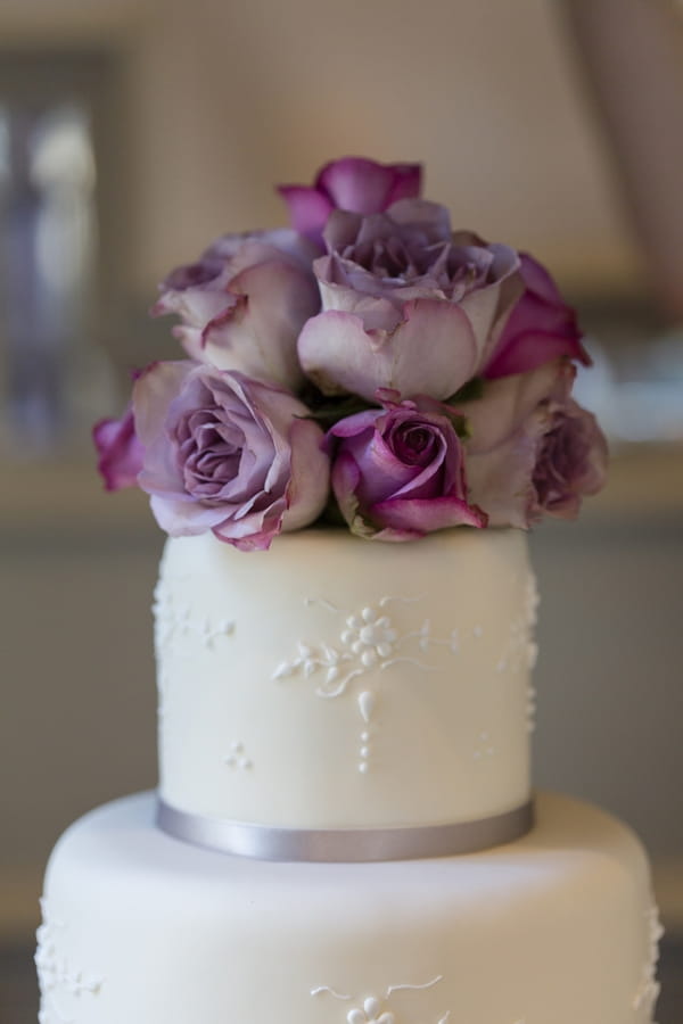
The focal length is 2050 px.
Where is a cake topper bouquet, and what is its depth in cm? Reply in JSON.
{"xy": [358, 377], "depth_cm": 79.6}
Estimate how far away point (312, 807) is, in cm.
81.2
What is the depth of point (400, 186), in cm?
86.2
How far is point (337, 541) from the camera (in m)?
0.814
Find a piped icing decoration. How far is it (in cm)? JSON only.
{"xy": [363, 646], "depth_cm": 81.0}
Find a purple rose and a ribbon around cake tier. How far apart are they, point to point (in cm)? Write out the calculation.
Purple rose: pixel (405, 304), depth ≈ 77.6 cm
Ribbon around cake tier: pixel (345, 839), depth ≈ 81.0 cm
Offset across the image ≈ 20.9 cm
Depth offset = 81.0 − 77.6 = 3.4 cm
Distance = √(offset across the image² + depth offset²) = √(20.9² + 3.4²) = 21.2 cm
